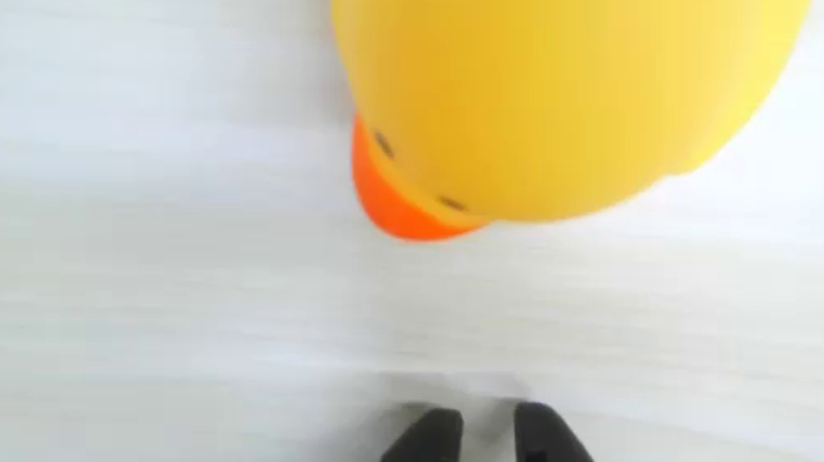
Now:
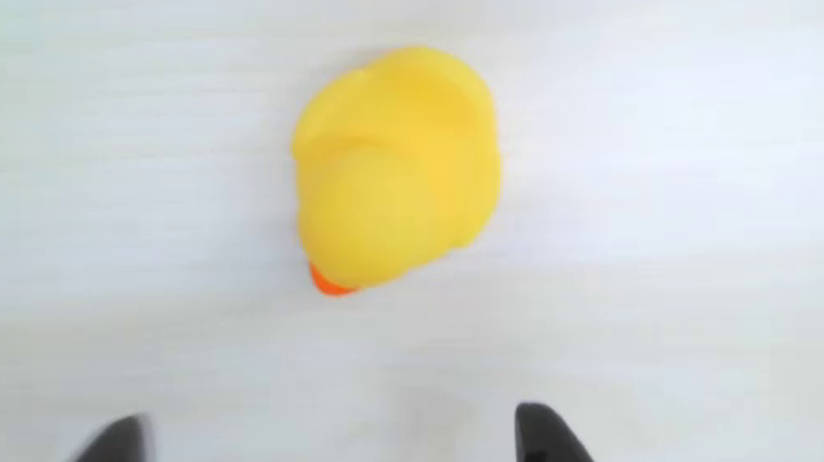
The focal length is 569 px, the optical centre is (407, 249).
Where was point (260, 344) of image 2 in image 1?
[258, 197]
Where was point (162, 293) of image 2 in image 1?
[115, 96]
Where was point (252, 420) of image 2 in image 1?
[230, 308]
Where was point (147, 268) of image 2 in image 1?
[96, 54]
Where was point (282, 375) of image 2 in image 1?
[284, 249]
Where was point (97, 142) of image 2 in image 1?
out of view
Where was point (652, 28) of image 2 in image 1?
out of view
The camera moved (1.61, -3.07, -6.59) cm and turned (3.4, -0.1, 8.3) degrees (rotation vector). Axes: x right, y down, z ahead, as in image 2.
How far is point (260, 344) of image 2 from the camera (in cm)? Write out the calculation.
Match in image 1: (258, 197)
Lens distortion: small
With the camera's turn undone = (258, 197) rotated by (-3.4, 0.1, -8.3) degrees = (256, 253)
Disparity in y = 253 − 344 = -91 px
Pixels from centre = 253 − 249 = 4 px
Depth = (focal length × move down − pixels from centre × move ahead) ÷ disparity = (569 × (-3.07) − 4 × (-6.59)) ÷ (-91) = (-1746.83 − (-26.36)) ÷ (-91) = -1720.47 ÷ (-91) = 18.9 cm
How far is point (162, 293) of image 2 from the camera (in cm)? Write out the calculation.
Match in image 1: (115, 96)
Lens distortion: small
With the camera's turn undone = (115, 96) rotated by (-3.4, 0.1, -8.3) degrees = (103, 175)
Disparity in y = 175 − 293 = -118 px
Pixels from centre = 175 − 249 = -74 px
Depth = (focal length × move down − pixels from centre × move ahead) ÷ disparity = (569 × (-3.07) − (-74) × (-6.59)) ÷ (-118) = (-1746.83 − 487.66) ÷ (-118) = -2234.49 ÷ (-118) = 18.9 cm
